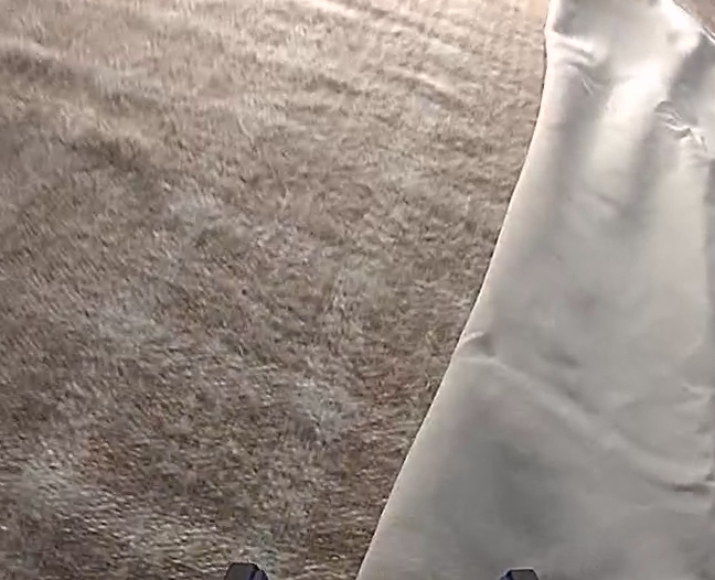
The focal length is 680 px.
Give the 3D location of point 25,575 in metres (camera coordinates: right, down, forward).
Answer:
(-0.062, 0.050, 0.107)

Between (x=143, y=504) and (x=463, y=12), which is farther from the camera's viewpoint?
(x=463, y=12)

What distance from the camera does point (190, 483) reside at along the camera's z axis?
12.9 centimetres

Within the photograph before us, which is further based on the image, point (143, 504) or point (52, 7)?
point (52, 7)

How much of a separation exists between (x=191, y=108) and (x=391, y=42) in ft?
0.28

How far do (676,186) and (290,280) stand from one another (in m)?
0.16

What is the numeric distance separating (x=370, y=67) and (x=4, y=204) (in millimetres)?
130

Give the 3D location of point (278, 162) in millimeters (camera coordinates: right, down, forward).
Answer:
(-22, -37, 192)

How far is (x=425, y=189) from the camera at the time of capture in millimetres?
201

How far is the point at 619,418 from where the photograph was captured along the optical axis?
167 millimetres

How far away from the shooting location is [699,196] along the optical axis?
9.64 inches

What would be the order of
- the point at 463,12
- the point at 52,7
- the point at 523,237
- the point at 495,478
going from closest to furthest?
the point at 495,478 → the point at 523,237 → the point at 52,7 → the point at 463,12

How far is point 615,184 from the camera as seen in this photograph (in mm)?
227

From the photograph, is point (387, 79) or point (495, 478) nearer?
point (495, 478)

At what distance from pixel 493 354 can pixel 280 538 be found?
6.9 cm

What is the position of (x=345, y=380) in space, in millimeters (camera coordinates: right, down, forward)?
(-3, 21, 155)

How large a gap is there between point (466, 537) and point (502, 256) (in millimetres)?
81

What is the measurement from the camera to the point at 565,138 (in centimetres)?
23.2

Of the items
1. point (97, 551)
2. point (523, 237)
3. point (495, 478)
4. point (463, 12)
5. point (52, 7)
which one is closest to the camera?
point (97, 551)

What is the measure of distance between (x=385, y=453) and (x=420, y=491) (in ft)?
0.04

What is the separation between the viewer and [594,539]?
0.473 ft

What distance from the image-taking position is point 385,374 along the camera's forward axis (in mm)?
159

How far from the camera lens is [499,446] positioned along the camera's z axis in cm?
14.9
